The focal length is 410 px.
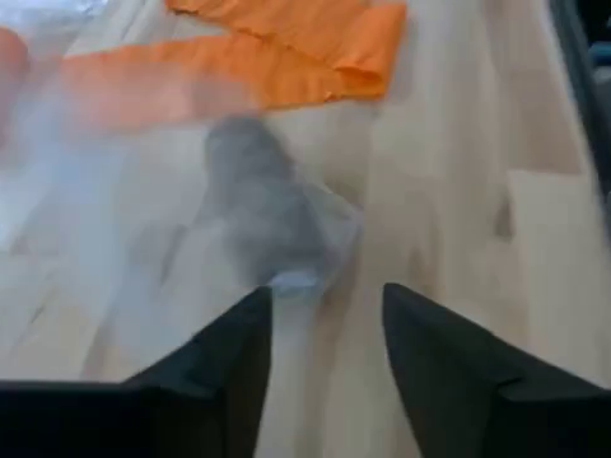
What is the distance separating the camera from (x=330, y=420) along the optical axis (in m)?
0.195

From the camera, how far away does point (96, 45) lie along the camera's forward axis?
35.4 centimetres

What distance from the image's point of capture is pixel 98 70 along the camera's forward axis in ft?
1.100

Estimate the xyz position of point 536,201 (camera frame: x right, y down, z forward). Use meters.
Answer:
(0.142, -0.017, 0.260)

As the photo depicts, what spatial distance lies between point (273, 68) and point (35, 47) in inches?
8.63

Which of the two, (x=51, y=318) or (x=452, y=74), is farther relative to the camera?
(x=452, y=74)

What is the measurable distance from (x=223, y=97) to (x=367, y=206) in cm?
14.5

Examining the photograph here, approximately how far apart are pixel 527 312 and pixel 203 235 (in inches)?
7.34

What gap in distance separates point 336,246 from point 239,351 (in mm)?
173

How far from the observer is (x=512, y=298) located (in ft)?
0.745

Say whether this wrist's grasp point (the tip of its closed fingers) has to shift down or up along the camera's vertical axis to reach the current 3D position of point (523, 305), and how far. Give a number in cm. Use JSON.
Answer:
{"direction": "down", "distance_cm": 2.1}

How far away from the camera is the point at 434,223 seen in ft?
0.829

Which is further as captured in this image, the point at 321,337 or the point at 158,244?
the point at 158,244

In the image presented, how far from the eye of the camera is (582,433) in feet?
0.144

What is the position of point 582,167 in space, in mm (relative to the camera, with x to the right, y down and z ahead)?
(179, -40, 274)

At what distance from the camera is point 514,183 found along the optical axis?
26.8 centimetres

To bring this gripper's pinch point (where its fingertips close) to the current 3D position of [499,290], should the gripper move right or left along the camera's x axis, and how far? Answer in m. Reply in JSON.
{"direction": "right", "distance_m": 0.101}

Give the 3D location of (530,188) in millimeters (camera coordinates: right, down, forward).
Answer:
(141, -25, 265)

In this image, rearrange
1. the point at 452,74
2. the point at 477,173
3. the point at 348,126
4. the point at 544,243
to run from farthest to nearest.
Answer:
the point at 452,74 > the point at 348,126 > the point at 477,173 > the point at 544,243

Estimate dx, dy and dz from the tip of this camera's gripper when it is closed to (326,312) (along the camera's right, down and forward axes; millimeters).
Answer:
(6, 25, 114)

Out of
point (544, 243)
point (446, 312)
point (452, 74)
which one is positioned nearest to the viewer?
point (446, 312)

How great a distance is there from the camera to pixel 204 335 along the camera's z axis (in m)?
0.074

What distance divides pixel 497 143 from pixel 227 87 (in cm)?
20.1

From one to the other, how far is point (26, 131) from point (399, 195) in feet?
0.908

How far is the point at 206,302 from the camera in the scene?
227 millimetres

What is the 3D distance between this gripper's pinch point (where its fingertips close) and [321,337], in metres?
0.113

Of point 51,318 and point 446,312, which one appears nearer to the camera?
point 446,312
